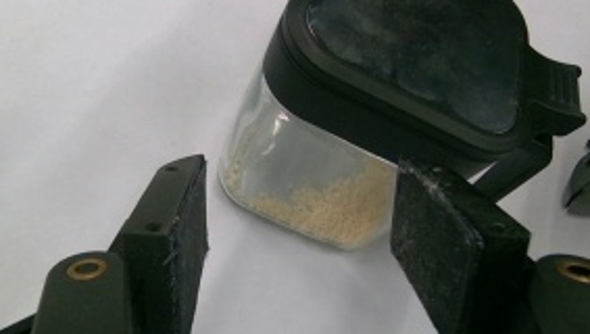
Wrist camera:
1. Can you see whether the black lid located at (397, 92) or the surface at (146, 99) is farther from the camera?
The surface at (146, 99)
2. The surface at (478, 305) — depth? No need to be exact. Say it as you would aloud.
Eight centimetres
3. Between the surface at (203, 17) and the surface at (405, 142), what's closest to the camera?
The surface at (405, 142)
